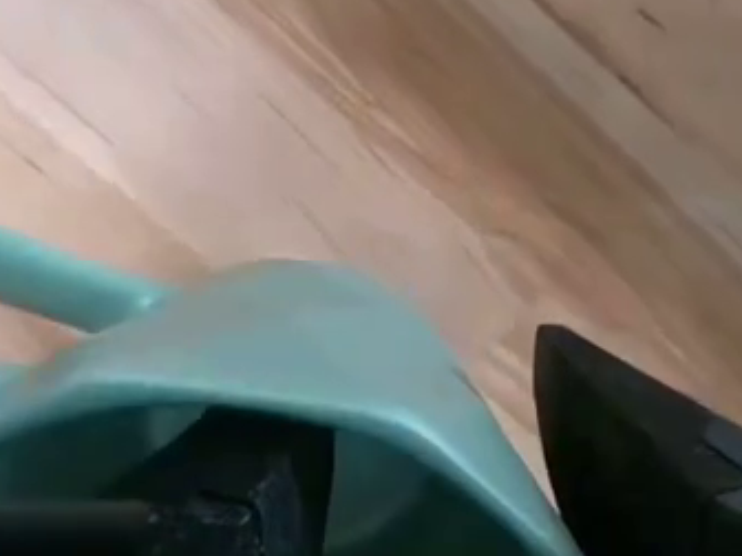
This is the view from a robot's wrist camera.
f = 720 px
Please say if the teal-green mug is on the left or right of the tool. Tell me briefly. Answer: Left, no doubt.
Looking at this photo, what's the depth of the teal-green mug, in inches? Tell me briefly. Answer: Roughly 3.8 in.
